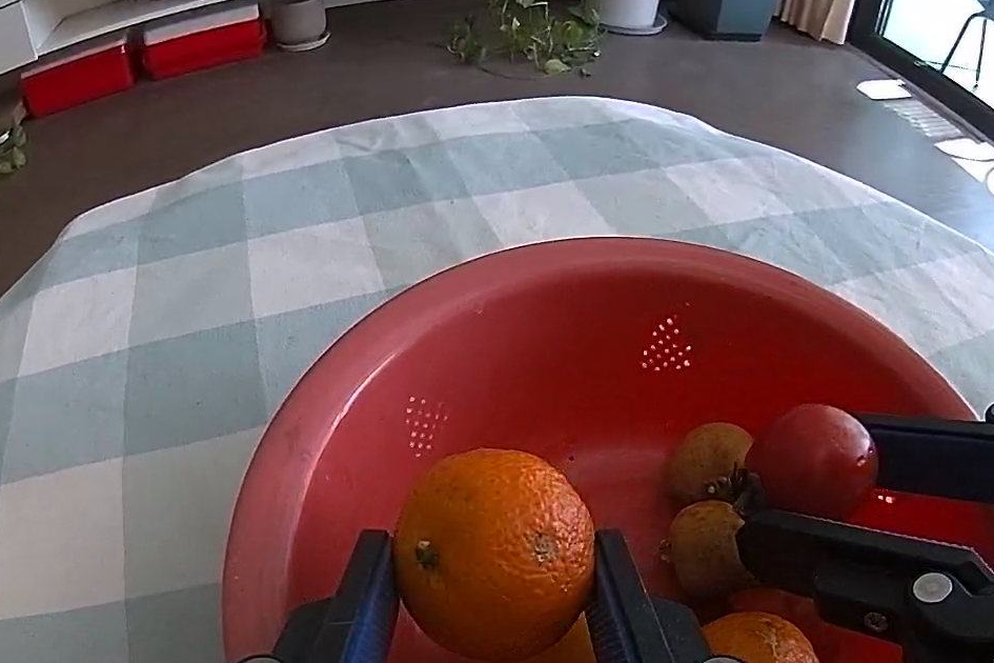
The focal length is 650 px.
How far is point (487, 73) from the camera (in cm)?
152.2
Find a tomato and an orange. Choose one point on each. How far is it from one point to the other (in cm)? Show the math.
Tomato: pixel (815, 458), depth ≈ 12.5 cm
Orange: pixel (494, 529), depth ≈ 10.1 cm
Offset in the image plane ≈ 6.9 cm
Depth offset = 12.5 − 10.1 = 2.4 cm
Straight-line distance = √(offset in the image plane² + depth offset²) = √(6.9² + 2.4²) = 7.3 cm
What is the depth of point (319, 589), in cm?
12.7
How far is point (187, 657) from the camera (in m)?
0.154
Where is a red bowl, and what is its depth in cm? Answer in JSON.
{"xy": [582, 354], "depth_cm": 19.0}
